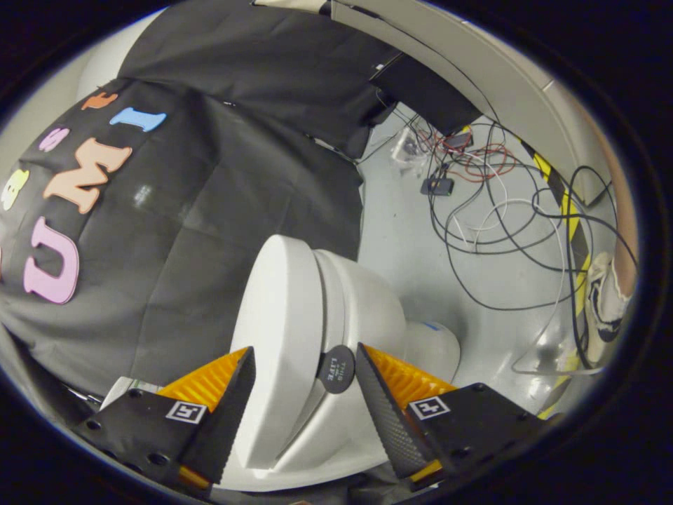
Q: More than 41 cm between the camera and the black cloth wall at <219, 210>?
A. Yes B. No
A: A.
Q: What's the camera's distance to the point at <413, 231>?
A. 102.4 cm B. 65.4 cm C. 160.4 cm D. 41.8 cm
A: B.
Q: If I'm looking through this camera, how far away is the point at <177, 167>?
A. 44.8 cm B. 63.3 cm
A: B.
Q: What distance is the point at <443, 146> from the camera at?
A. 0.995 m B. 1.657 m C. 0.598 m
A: C.
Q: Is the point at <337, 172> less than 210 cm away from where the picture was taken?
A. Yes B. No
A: A.
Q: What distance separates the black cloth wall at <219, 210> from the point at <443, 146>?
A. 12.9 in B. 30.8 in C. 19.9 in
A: B.
